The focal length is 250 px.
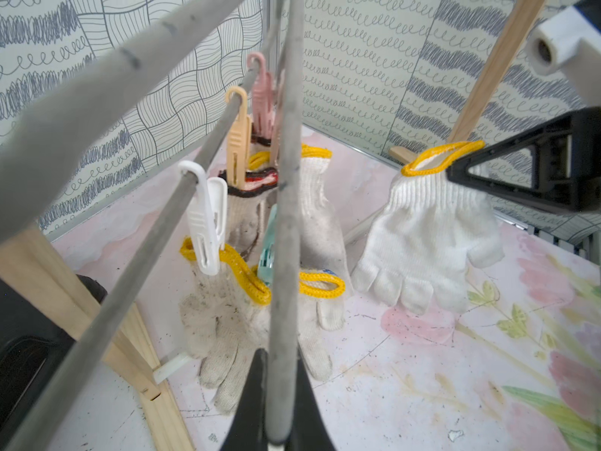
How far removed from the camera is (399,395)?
0.310 metres

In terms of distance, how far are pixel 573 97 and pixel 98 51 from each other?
70.0cm

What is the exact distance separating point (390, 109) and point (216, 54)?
38.5 centimetres

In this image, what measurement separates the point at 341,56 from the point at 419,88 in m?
0.176

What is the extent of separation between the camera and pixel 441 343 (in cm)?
35.1

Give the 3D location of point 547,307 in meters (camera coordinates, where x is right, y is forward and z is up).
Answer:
(0.346, 0.401, -0.109)

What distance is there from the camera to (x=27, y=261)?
0.297 feet

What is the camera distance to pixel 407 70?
505 mm

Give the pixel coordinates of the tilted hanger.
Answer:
(284, 233)

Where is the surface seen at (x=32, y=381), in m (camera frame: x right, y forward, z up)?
(-0.277, 0.236, -0.151)

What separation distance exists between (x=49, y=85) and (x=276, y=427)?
465 millimetres

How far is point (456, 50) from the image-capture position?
17.62 inches

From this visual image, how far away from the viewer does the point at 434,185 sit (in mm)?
243

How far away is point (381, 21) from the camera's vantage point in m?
0.479

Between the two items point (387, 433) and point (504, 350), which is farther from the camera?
point (504, 350)

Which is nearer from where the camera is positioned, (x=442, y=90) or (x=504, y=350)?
(x=504, y=350)

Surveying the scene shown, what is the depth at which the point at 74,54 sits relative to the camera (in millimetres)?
309

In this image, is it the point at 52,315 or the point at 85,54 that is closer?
the point at 52,315
